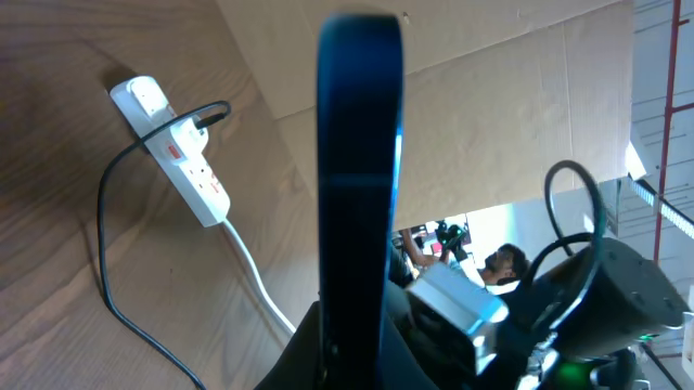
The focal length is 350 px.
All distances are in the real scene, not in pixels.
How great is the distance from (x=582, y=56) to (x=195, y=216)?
814mm

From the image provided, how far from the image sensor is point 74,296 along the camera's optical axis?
29.9cm

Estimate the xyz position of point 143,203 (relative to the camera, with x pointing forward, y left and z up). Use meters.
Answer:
(0.402, 0.236, -0.009)

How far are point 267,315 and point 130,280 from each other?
0.272 m

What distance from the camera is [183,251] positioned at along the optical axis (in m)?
0.442

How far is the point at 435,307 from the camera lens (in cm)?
16.1

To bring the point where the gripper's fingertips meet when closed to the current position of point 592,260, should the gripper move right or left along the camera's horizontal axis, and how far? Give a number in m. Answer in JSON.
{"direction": "right", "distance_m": 0.139}

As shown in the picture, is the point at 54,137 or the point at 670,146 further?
the point at 670,146

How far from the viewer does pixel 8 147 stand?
28.4 centimetres

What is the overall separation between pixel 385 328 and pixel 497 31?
0.811 m

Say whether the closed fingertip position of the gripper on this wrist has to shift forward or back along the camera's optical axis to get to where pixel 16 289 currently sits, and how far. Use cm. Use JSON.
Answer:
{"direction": "forward", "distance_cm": 16.7}

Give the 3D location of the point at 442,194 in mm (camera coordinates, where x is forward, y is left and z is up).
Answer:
(958, -254, 3)

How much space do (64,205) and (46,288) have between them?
75mm

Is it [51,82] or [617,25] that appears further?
[617,25]

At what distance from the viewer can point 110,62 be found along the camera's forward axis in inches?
16.29

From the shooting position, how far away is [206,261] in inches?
18.91

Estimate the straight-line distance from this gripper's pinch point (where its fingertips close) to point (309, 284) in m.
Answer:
0.729

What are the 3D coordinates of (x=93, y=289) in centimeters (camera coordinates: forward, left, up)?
(31.7, 23.2, -8.6)

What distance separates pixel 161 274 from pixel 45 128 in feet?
0.597

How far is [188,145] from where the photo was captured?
1.385 ft

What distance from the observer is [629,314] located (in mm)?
191

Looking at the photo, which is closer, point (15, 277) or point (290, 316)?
point (15, 277)

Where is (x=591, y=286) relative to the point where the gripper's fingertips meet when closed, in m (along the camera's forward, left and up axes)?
(0.106, -0.140, -0.019)

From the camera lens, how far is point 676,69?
2.629 m

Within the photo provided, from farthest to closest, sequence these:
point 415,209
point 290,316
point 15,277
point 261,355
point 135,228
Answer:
point 415,209 > point 290,316 > point 261,355 > point 135,228 > point 15,277

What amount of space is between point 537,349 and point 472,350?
0.080 m

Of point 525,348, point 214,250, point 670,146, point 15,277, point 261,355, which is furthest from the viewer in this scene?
point 670,146
